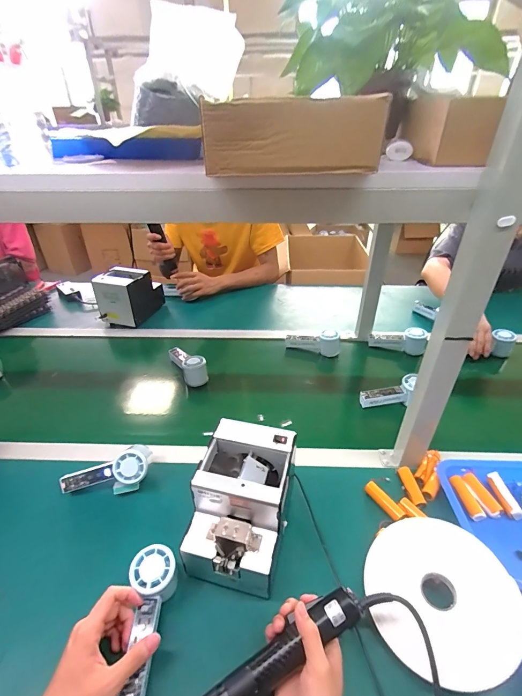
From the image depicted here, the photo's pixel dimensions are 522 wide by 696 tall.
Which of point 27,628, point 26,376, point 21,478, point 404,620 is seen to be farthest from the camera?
point 26,376

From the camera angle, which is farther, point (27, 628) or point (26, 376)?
point (26, 376)

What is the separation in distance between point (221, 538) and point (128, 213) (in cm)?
43.8

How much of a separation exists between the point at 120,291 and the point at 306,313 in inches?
24.07

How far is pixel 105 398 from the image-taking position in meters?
0.96

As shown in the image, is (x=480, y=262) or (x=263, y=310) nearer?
(x=480, y=262)

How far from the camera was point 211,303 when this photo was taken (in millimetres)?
1202

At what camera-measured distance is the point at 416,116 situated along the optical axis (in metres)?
0.49

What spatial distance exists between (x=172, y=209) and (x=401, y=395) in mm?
619

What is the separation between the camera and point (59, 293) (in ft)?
4.09

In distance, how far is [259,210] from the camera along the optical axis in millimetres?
453

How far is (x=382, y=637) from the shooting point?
422mm

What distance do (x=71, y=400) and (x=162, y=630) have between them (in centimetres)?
68.5

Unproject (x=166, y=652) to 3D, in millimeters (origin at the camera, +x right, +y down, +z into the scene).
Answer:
(-118, 381, 423)

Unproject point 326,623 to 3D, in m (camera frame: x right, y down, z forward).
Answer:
(0.075, 0.318, 0.391)

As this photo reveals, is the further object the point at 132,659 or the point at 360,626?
the point at 360,626

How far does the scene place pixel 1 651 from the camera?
1.606 feet

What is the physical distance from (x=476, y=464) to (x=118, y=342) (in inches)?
37.71

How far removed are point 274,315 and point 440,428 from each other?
632 mm

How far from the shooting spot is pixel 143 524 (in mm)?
607

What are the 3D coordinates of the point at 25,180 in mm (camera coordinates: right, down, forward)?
(-288, -204, 414)

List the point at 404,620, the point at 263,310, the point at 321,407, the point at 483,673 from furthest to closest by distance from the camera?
the point at 263,310 > the point at 321,407 > the point at 404,620 > the point at 483,673

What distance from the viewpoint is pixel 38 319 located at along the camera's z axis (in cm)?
111.8
